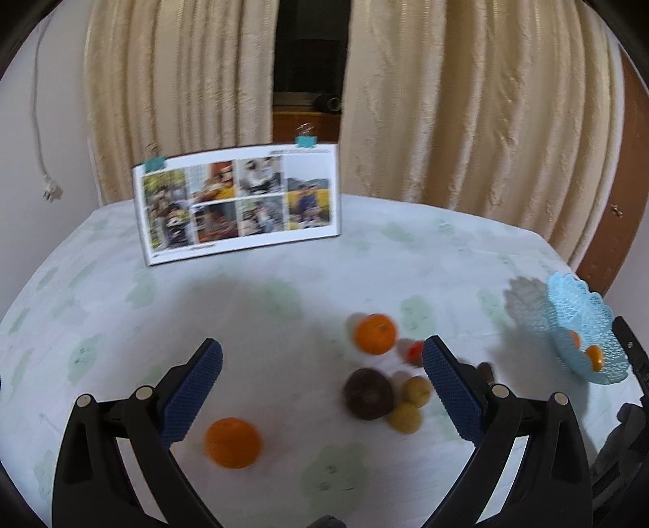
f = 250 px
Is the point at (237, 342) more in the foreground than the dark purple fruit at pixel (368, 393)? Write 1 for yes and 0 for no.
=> 0
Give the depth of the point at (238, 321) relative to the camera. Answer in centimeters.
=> Approximately 24.1 cm
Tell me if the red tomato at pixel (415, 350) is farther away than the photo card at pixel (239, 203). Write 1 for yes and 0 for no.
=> 0
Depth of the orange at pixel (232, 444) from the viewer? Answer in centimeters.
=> Approximately 12.1 cm
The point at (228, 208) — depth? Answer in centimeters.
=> Approximately 31.3 cm
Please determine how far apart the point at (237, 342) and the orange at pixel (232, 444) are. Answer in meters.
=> Approximately 0.111 m
